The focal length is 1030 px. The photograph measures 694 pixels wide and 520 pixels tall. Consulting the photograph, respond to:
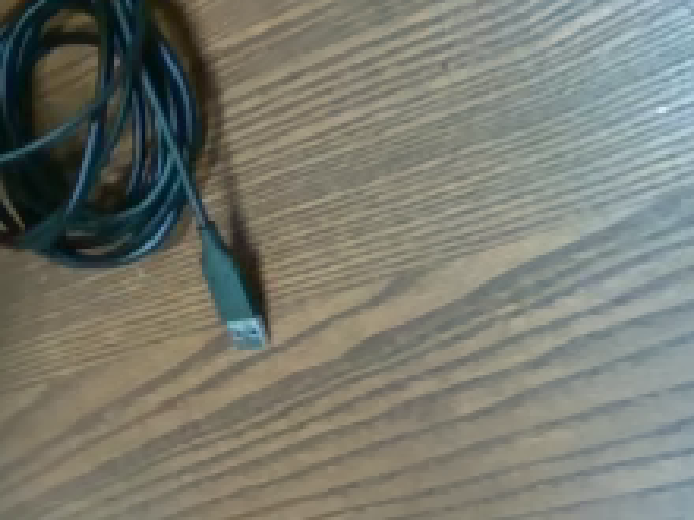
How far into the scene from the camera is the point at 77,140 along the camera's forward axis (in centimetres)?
38.5

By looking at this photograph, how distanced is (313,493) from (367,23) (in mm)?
166

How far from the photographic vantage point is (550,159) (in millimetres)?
301

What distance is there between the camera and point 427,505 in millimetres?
347

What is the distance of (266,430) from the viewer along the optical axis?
1.232ft

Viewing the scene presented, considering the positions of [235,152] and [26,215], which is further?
[26,215]

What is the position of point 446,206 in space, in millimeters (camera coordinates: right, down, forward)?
(28, -16, 320)

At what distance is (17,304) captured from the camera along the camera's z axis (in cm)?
43.0

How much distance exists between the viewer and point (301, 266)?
13.81 inches

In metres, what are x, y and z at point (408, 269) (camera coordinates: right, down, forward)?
(0.018, 0.003, 0.331)

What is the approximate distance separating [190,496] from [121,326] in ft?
0.239

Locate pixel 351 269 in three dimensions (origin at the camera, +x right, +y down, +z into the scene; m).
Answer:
(0.000, 0.003, 0.341)

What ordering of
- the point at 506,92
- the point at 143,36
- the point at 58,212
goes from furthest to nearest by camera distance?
the point at 58,212 → the point at 143,36 → the point at 506,92

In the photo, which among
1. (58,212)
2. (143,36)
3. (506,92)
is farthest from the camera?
(58,212)

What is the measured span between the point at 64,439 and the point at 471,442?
7.50 inches

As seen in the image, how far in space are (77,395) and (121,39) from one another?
161mm

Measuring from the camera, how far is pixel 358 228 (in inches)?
13.27

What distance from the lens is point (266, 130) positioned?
346 millimetres

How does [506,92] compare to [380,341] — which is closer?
[506,92]

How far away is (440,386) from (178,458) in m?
0.123

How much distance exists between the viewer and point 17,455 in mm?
453

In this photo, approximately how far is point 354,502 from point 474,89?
149mm

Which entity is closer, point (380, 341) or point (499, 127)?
point (499, 127)
